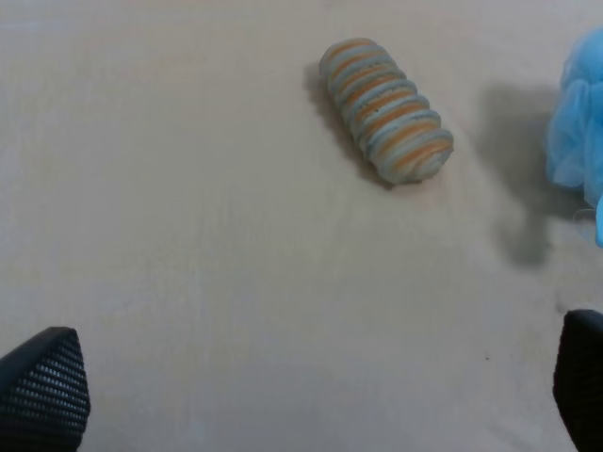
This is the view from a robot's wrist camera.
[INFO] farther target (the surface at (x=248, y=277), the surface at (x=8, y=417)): surface at (x=248, y=277)
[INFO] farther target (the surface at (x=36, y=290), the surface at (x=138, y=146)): surface at (x=138, y=146)
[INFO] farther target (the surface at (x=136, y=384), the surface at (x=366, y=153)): surface at (x=366, y=153)
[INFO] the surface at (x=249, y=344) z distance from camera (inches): 14.7
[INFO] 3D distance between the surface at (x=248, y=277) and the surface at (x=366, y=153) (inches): 5.3
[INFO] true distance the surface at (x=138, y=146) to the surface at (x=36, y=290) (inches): 5.4
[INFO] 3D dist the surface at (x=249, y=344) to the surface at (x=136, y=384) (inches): 2.9
